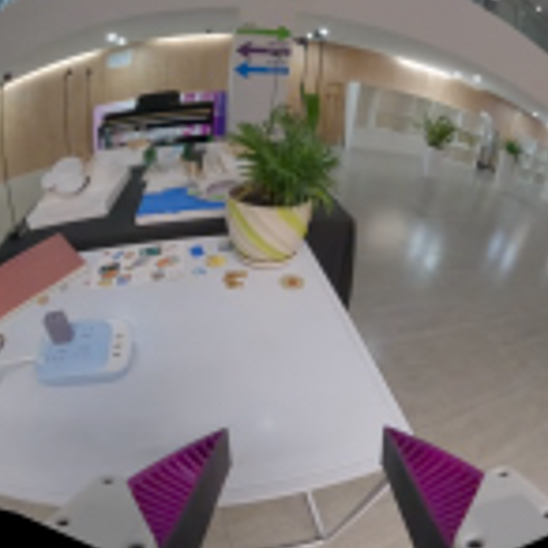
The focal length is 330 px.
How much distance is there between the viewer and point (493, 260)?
2705 millimetres

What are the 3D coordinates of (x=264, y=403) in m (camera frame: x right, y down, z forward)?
(-0.015, 0.175, 0.424)

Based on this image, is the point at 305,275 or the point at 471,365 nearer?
the point at 305,275

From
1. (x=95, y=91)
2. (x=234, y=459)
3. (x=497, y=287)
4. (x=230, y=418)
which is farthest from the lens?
(x=95, y=91)

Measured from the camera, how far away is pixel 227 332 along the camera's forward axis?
53.8 cm

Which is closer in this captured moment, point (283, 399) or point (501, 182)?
point (283, 399)

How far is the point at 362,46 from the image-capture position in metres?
4.26

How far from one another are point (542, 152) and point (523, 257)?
5.37m

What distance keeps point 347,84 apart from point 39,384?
6.11 meters

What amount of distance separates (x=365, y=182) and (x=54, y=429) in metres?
4.43

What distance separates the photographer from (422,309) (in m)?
1.98

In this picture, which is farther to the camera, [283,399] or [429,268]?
[429,268]

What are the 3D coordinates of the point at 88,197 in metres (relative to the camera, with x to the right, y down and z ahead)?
(-0.647, -0.281, 0.981)

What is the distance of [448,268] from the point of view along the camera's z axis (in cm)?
247.4

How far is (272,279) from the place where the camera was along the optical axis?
67.8 centimetres

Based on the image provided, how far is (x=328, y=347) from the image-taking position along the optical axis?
0.52 m

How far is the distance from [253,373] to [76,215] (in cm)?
89.1

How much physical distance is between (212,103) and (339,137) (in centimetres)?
301.8

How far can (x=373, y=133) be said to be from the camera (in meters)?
5.53

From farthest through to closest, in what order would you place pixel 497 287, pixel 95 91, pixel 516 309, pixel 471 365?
pixel 95 91, pixel 497 287, pixel 516 309, pixel 471 365

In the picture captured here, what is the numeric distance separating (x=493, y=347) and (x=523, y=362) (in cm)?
24.5

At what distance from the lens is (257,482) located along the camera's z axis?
0.33 meters

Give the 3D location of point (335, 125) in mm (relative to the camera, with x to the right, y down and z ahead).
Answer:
(1060, -2749, 5520)
